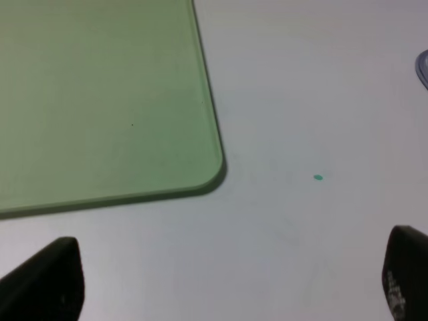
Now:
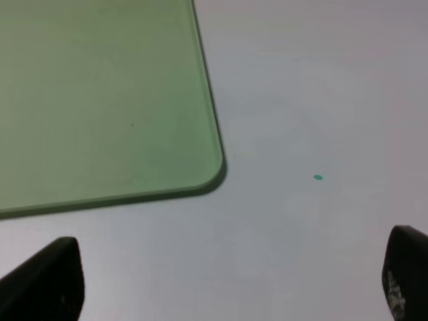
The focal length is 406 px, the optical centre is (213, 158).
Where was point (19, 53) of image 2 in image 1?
[18, 52]
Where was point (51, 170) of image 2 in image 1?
[51, 170]
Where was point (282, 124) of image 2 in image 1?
[282, 124]
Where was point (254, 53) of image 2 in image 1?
[254, 53]
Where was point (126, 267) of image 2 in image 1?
[126, 267]
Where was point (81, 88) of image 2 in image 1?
[81, 88]
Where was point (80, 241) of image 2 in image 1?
[80, 241]
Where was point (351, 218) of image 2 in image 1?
[351, 218]
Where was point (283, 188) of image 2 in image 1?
[284, 188]
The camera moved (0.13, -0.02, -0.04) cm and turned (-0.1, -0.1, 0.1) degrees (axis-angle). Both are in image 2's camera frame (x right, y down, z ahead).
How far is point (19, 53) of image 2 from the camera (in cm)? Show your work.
Same point in image 1: (18, 52)
Lens distortion: small
Corrected for the turn = (18, 52) rotated by (0.1, 0.1, -0.1) degrees = (19, 52)
Disparity in y = 52 - 53 = -1 px, too small to triangulate
Estimated depth ~ 46.0 cm
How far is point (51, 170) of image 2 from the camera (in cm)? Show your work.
Same point in image 1: (51, 170)
Lens distortion: small
Corrected for the turn = (51, 170) rotated by (0.1, 0.1, -0.1) degrees = (52, 170)
Disparity in x = 52 - 51 = 1 px, too small to triangulate
Estimated depth ~ 38.7 cm
